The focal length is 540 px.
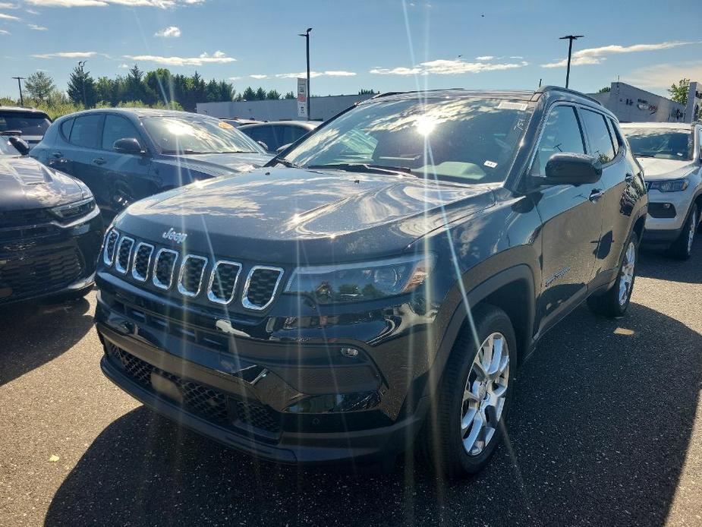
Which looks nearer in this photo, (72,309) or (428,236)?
(428,236)

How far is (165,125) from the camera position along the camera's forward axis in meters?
6.61

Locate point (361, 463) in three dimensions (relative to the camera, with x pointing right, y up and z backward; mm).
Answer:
(39, -726, -1960)

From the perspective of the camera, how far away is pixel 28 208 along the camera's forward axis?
12.8ft

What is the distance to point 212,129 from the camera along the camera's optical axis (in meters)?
7.25

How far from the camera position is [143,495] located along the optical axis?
2348 millimetres

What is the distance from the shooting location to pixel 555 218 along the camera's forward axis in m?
2.93

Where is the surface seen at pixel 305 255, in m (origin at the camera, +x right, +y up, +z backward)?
(-0.16, 0.03, -1.90)

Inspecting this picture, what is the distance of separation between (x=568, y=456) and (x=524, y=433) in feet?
0.88

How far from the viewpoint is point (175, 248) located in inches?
84.4

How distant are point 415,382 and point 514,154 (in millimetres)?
1448

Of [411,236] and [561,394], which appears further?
[561,394]

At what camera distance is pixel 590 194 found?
3.45m

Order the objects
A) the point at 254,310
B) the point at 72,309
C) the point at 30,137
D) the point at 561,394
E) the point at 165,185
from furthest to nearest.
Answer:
the point at 30,137
the point at 165,185
the point at 72,309
the point at 561,394
the point at 254,310

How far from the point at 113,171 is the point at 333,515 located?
17.5ft

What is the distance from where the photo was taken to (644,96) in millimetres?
45438

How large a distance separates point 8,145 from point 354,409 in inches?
214

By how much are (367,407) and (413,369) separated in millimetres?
213

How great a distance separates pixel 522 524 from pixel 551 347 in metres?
2.16

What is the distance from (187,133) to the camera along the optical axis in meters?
6.75

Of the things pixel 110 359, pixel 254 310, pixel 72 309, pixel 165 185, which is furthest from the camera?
pixel 165 185

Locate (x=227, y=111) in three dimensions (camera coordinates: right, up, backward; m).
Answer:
(-14.78, 18.18, -64.50)

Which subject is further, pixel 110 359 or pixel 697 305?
pixel 697 305
